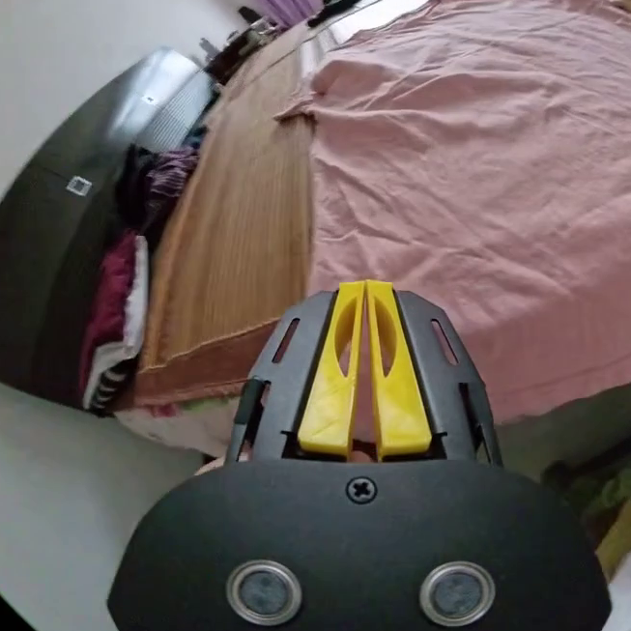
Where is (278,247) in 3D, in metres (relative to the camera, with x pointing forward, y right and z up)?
(0.388, -0.055, 0.097)

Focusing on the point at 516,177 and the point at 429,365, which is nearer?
the point at 429,365

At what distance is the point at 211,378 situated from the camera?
15.33 inches

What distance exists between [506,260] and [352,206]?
195 millimetres

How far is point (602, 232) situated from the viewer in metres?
0.128

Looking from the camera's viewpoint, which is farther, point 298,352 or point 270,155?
point 270,155

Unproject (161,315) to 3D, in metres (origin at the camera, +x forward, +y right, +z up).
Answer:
(0.612, -0.371, -0.007)

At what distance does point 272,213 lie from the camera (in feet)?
1.419

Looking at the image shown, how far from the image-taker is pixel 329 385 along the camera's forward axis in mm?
82

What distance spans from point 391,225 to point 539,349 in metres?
0.188

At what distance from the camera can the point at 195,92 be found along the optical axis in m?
1.734

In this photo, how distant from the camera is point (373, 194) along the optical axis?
0.298 metres

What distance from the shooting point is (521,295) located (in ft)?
0.557

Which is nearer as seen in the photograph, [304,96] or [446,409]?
[446,409]

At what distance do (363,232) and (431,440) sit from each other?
0.849 ft

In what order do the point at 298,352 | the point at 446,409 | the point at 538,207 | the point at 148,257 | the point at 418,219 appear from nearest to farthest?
1. the point at 446,409
2. the point at 298,352
3. the point at 538,207
4. the point at 418,219
5. the point at 148,257

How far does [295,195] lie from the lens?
40.5 centimetres

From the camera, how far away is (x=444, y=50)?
297mm

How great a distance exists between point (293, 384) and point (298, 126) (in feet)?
1.952

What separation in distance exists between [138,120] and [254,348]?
75.93 inches

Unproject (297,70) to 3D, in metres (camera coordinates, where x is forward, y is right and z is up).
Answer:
(0.697, -0.099, 0.821)

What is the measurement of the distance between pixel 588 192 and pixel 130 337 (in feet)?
2.798

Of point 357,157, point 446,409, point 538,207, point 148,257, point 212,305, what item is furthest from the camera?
point 148,257
